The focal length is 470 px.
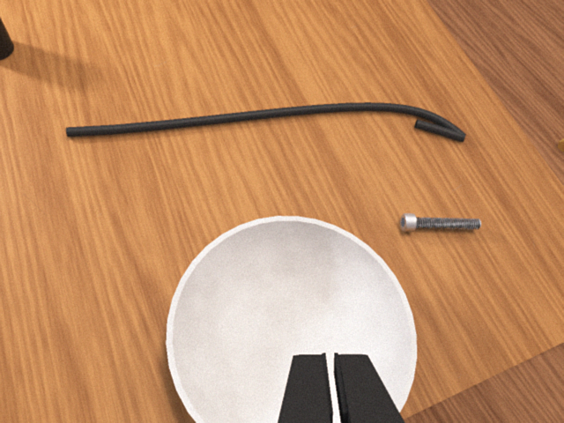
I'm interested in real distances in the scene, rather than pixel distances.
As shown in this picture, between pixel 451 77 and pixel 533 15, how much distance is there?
136 mm

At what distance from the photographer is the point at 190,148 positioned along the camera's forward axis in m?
0.332

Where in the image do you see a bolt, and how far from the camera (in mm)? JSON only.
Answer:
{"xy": [437, 223], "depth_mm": 319}

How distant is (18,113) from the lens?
327 mm

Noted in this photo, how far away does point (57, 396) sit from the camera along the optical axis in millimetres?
249

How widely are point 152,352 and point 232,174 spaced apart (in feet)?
0.418

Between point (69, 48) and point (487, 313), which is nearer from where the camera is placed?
point (487, 313)

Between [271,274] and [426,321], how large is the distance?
0.334ft

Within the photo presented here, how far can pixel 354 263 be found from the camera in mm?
281

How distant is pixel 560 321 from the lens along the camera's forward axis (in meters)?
0.307

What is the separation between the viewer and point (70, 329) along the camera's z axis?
26.5cm

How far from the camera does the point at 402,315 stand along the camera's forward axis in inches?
10.30

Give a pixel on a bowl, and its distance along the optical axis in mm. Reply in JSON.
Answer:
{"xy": [281, 315], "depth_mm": 281}

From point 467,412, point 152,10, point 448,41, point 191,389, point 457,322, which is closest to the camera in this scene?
point 191,389

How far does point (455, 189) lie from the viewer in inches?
13.59

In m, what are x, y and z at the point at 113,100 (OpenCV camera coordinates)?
(-0.123, -0.081, 0.342)

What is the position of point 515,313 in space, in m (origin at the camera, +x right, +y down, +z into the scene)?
(0.152, 0.066, 0.305)

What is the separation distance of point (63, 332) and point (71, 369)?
0.071ft

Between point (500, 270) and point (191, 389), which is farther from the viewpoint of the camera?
point (500, 270)
